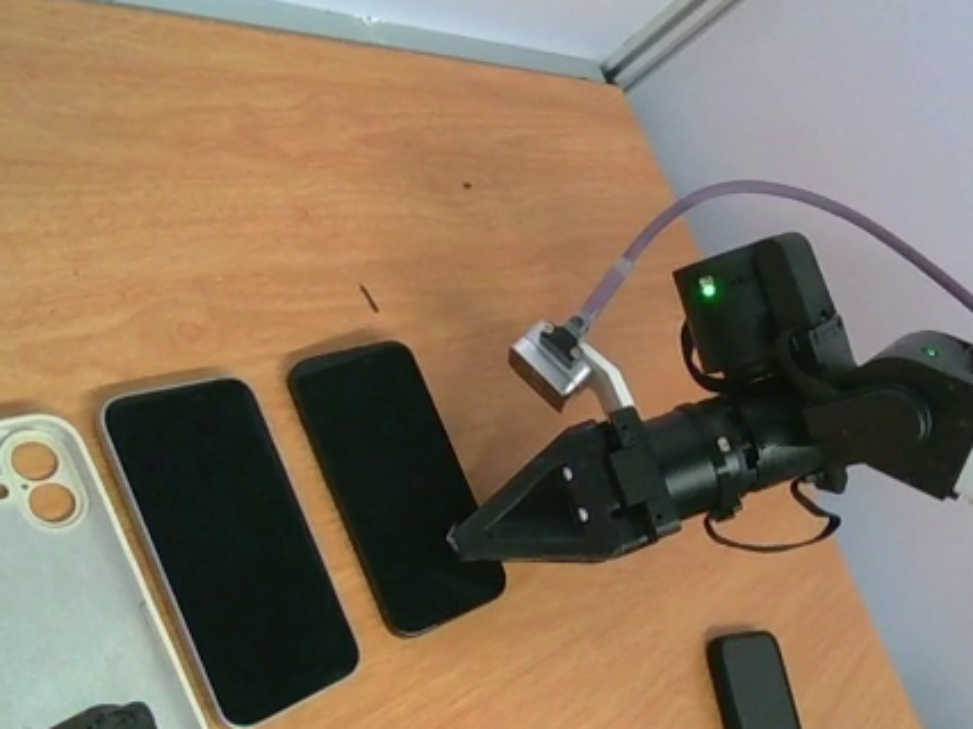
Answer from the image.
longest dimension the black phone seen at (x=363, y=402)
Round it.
15 cm

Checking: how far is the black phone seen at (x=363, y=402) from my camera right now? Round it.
45 cm

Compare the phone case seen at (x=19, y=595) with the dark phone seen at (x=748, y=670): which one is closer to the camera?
The phone case

